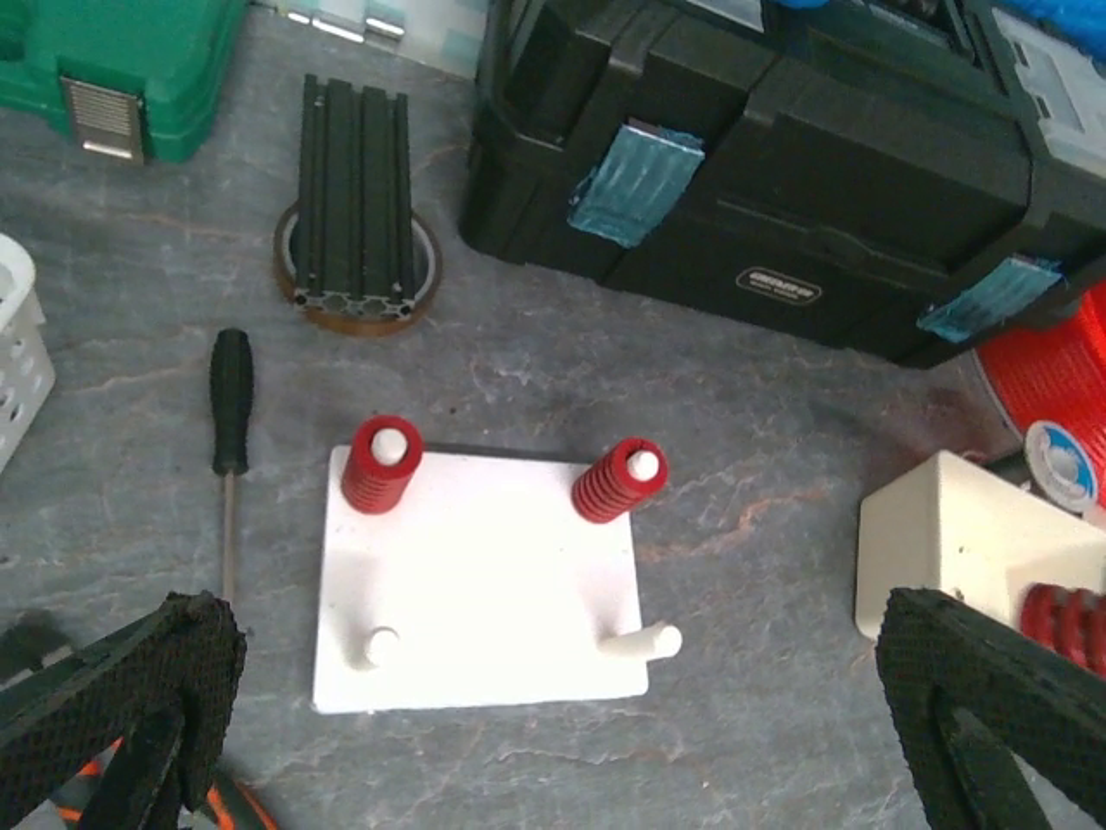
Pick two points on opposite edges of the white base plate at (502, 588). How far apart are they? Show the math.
Physical size: about 15.6 cm
Edges: (322, 580), (635, 580)
Apparent size = 635 - 322 = 313 px
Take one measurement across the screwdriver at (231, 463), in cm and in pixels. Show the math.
Physical size: about 12.9 cm
Edges: (231, 329), (231, 600)
Apparent size = 600 - 329 = 271 px
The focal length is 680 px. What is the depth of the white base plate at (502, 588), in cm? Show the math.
Depth = focal length * physical size / apparent size = 680 * 15.6 / 313 = 33.9 cm
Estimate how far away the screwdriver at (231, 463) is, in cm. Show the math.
Depth = focal length * physical size / apparent size = 680 * 12.9 / 271 = 32.4 cm
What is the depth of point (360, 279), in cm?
34.7
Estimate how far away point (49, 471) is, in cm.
28.6
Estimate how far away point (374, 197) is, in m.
0.366
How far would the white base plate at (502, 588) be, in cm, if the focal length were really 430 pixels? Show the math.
Depth = focal length * physical size / apparent size = 430 * 15.6 / 313 = 21.4 cm
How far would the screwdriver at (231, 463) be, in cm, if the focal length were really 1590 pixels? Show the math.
Depth = focal length * physical size / apparent size = 1590 * 12.9 / 271 = 75.7 cm
